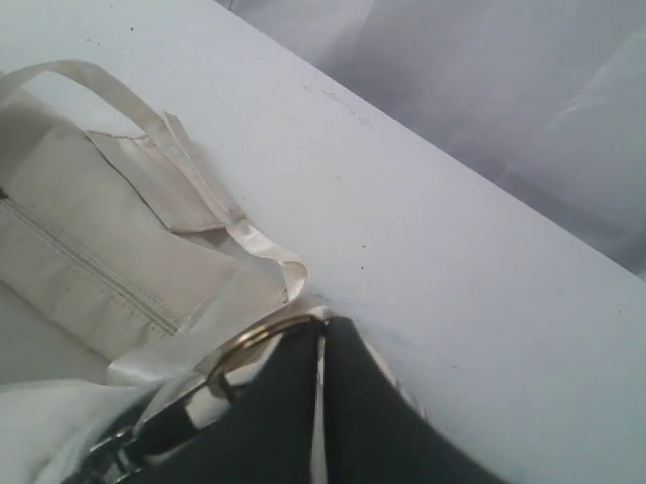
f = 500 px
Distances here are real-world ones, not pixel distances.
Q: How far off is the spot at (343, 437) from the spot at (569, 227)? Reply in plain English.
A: Looks like 68.7 cm.
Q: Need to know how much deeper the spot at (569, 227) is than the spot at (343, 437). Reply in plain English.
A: About 60.1 cm further away.
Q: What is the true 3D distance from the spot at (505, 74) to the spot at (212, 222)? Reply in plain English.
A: Estimated: 38.0 cm.
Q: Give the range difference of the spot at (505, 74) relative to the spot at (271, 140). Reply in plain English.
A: Looks like 7.9 cm.
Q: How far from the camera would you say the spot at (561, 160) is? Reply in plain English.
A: Approximately 61.4 cm.
